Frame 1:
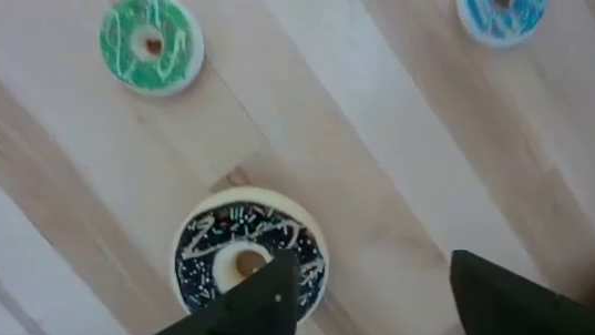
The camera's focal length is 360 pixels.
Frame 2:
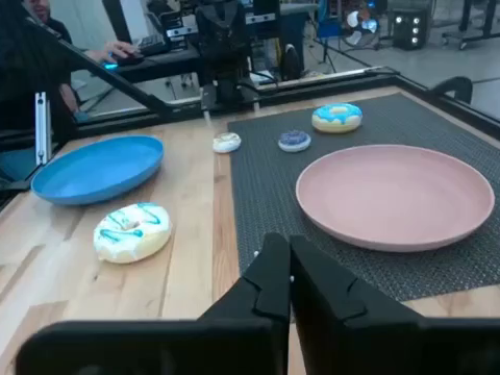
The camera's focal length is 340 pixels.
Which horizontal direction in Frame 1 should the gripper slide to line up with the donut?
left
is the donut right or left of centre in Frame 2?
left
